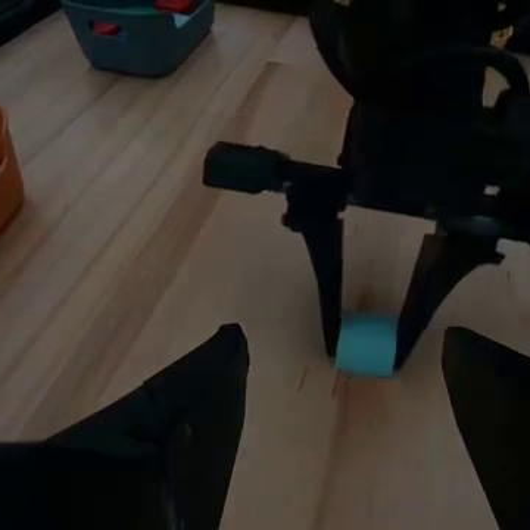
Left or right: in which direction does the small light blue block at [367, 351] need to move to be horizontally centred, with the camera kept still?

left

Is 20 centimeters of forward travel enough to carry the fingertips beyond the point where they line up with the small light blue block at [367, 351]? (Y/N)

Y

